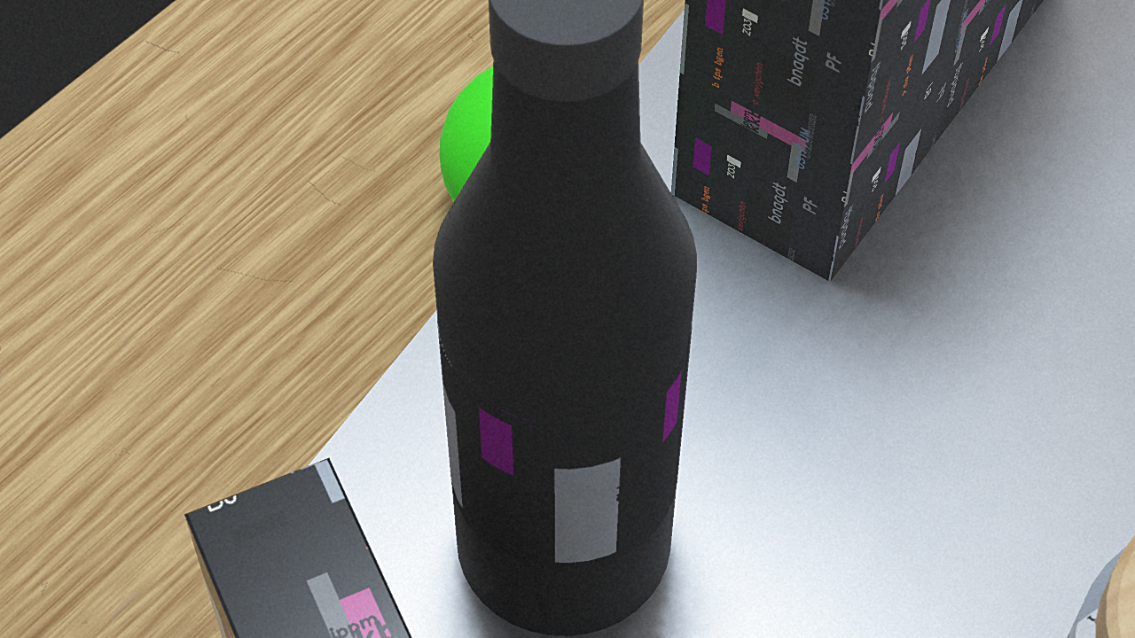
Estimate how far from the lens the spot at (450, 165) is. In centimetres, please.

63.8

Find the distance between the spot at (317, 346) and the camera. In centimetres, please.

64.8

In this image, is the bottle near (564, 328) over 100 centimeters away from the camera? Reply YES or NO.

NO

